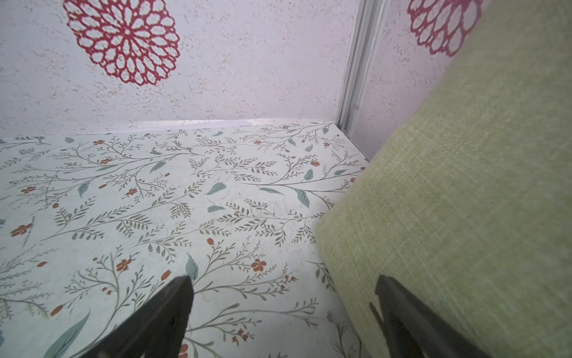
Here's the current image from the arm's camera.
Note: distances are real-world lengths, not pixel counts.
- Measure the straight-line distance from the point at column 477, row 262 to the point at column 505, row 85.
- 3.3 inches
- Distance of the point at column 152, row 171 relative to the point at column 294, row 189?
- 9.2 inches
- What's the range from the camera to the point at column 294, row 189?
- 12.2 inches
